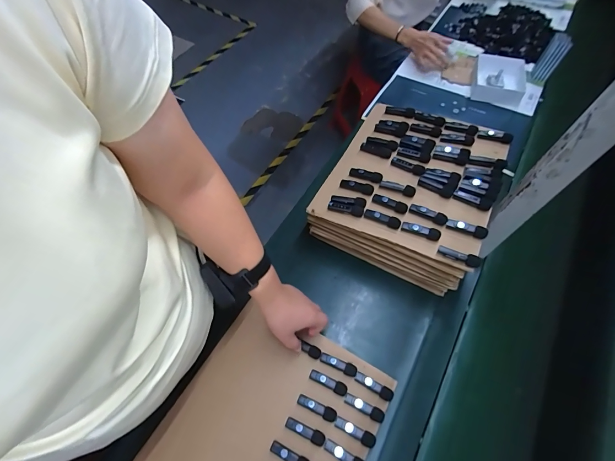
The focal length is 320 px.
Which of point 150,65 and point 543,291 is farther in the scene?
point 543,291

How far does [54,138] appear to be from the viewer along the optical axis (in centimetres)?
17.8

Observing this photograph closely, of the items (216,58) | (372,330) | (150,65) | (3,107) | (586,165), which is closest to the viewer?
(3,107)

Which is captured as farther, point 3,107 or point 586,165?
point 586,165

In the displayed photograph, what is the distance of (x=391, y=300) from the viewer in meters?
0.635

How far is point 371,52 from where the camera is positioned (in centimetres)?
130.6

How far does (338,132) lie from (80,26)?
63.66 inches

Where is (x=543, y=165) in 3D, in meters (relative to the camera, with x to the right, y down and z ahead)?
(0.327, -0.091, 0.446)

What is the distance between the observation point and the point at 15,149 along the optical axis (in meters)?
0.165

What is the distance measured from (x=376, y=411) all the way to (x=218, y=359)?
10.74 inches

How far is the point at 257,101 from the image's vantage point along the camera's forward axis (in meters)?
2.002

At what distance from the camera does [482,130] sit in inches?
25.57

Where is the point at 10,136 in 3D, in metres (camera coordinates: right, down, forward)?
(-0.151, -0.048, 0.163)

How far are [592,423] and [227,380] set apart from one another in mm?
690

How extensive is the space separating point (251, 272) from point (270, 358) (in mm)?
192

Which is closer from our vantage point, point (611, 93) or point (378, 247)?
point (611, 93)

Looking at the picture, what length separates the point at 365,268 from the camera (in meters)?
0.666

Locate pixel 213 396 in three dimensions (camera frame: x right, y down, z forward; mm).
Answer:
(-155, 274, 531)

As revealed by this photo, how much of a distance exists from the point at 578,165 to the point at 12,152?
0.554 meters

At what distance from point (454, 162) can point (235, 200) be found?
440 millimetres

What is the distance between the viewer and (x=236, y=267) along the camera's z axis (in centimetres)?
44.7

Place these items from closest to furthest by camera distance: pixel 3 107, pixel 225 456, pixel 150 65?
pixel 3 107, pixel 150 65, pixel 225 456

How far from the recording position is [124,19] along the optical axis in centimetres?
21.7
